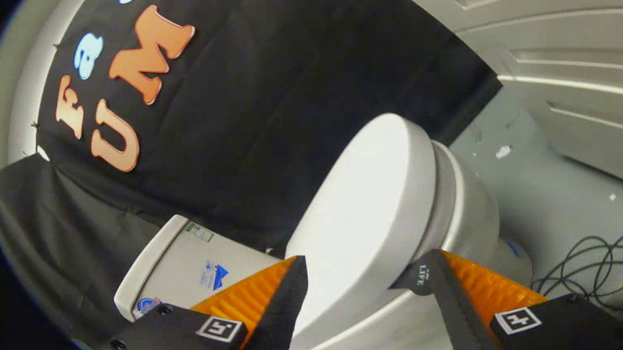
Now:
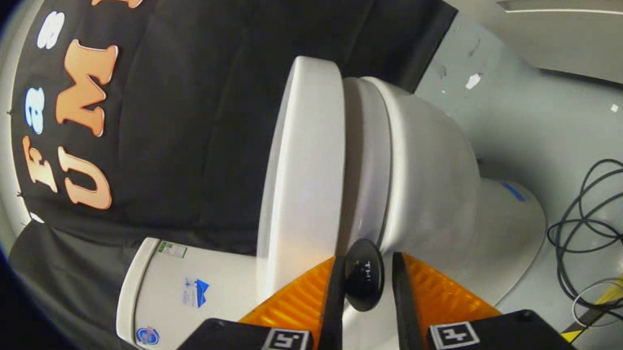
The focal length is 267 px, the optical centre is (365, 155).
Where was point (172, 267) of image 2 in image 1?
[196, 248]
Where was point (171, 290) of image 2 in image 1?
[190, 268]
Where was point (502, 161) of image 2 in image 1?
[509, 224]
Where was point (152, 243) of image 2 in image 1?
[181, 221]
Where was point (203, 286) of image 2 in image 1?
[222, 271]
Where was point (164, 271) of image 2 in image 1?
[188, 250]
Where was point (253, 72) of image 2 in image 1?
[314, 93]
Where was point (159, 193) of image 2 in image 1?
[183, 174]
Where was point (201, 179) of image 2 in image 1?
[230, 174]
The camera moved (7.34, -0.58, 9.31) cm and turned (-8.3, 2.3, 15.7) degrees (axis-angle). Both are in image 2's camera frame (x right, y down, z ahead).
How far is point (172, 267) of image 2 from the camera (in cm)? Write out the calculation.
Match in image 1: (196, 248)
Lens distortion: too large to triangulate
Depth by eye ≈ 39.7 cm
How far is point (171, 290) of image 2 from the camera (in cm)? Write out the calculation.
Match in image 1: (190, 268)
Lens distortion: too large to triangulate
Depth by eye ≈ 34.5 cm
